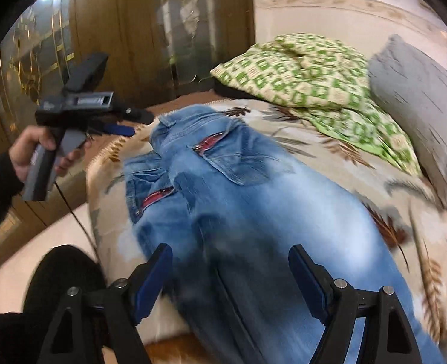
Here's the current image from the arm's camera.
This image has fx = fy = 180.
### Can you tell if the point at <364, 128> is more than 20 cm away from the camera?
yep

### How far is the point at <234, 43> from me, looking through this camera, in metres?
approx. 0.853 m

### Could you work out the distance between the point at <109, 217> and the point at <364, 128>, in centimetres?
approx. 53.9 cm

